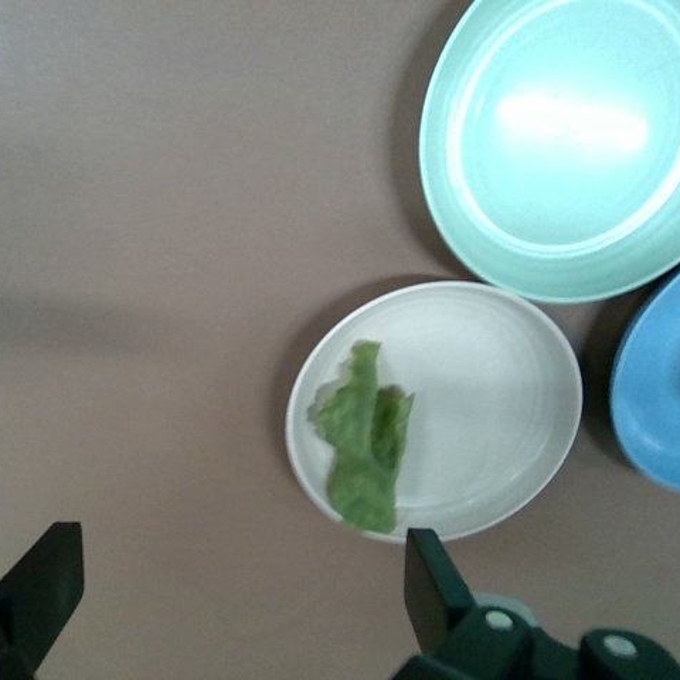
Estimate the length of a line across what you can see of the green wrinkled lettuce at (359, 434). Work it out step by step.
True span ≈ 13.0 cm
Edges: (347, 522), (372, 342)
Span in pixels = √((372 - 347)² + (522 - 342)²) = 182 px
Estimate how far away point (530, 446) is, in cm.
39.0
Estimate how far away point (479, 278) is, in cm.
36.1
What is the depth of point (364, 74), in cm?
31.5
